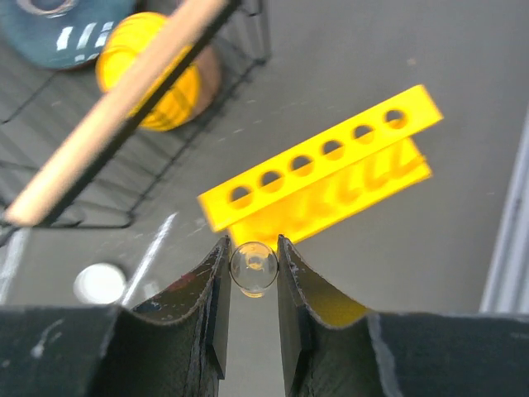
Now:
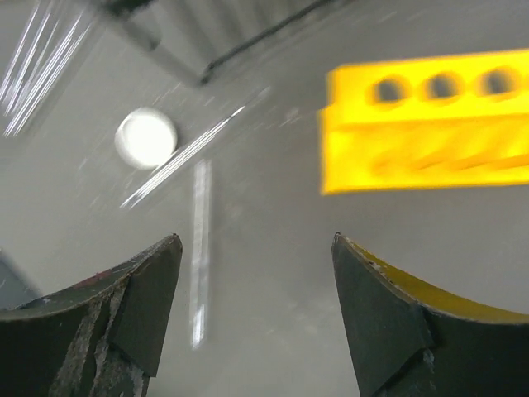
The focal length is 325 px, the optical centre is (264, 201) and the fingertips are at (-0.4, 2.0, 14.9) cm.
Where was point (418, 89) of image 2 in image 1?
[256, 187]
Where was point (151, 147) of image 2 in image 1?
[106, 288]
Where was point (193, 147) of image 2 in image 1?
[138, 272]
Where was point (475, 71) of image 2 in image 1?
[284, 163]
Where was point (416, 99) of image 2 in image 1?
[258, 193]
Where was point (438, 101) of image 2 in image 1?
[273, 188]
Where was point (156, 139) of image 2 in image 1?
[107, 281]
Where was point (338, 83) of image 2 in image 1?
[206, 202]
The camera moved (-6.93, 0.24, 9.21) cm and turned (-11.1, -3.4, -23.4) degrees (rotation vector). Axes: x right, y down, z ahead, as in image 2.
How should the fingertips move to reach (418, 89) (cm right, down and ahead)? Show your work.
In image 1: (256, 187)
Lens distortion: small
Without the rotation = (256, 187) rotated by (11.1, 3.4, 23.4) degrees = (294, 126)
Shift in x = 294 - 418 = -124 px
Pixels from centre = 294 - 264 = 30 px
Depth = (focal length · move right - pixels from centre · move ahead) / shift = (325 · (-6.93) - 30 · 9.21) / (-124) = (-2252.25 - 276.3) / (-124) = -2528.55 / (-124) = 20.4 cm
Right of the camera ≈ 9.8 cm
Down from the camera ≈ -7.1 cm
From the fingertips = (right, down, depth) - fingertips = (9.8, -7.1, 20.4) - (-0.4, 2.0, 14.9) = (10.2, -9.1, 5.5) cm
Between the fingers? no
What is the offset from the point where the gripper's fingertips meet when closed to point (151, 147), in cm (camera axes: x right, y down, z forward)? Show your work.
In image 1: (106, 288)
Lens distortion: small, but the shift is too small to rely on once the turn is undone
Depth by eye ≈ 31.1 cm
Right of the camera = (x - centre x) · depth / focal length = (151 - 264) · 31.1 / 325 = -10.8 cm
Down from the camera = (y - centre y) · depth / focal length = (147 - 201) · 31.1 / 325 = -5.2 cm
From the fingertips = (right, down, depth) - fingertips = (-10.8, -5.2, 31.1) - (-0.4, 2.0, 14.9) = (-10.4, -7.2, 16.2) cm
Between the fingers? no
